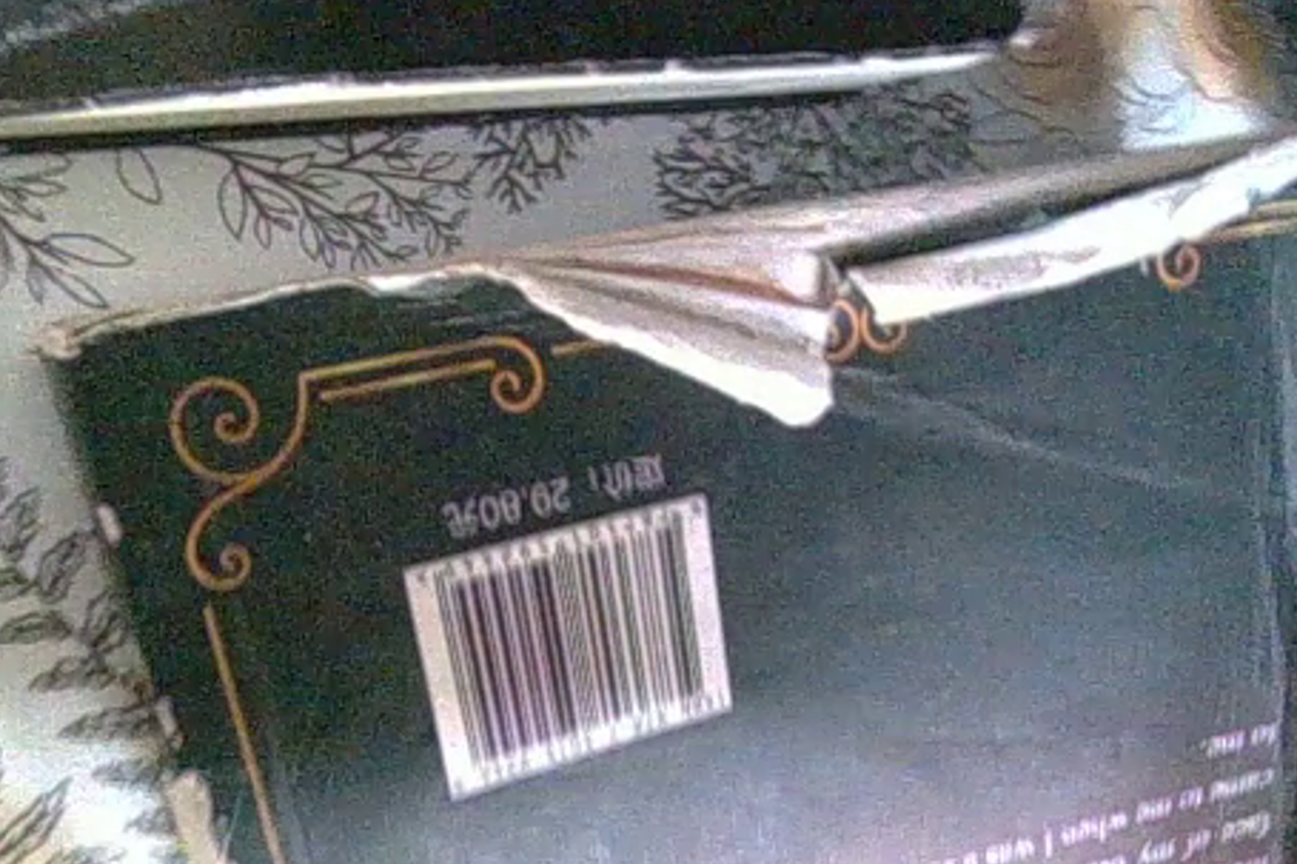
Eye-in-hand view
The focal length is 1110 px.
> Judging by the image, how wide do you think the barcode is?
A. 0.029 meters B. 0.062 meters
A
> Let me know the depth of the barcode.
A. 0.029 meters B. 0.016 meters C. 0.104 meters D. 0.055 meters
C
